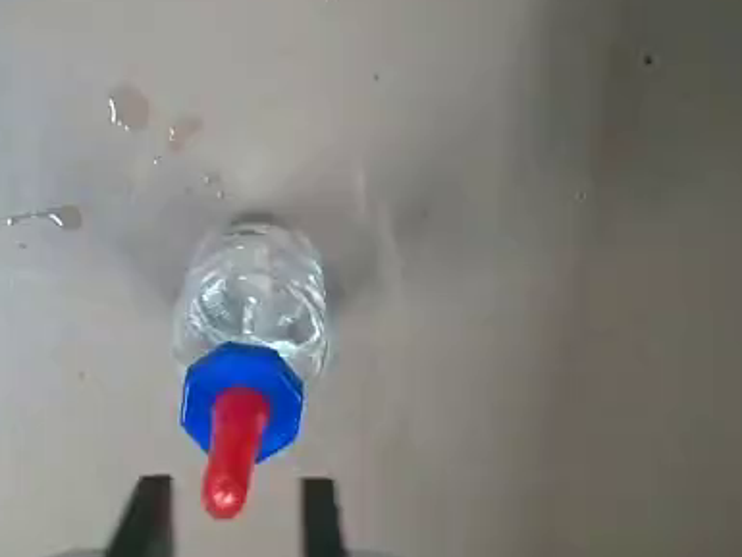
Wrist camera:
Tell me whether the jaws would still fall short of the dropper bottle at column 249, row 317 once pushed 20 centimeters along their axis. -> no
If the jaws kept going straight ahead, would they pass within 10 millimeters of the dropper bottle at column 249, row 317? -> no
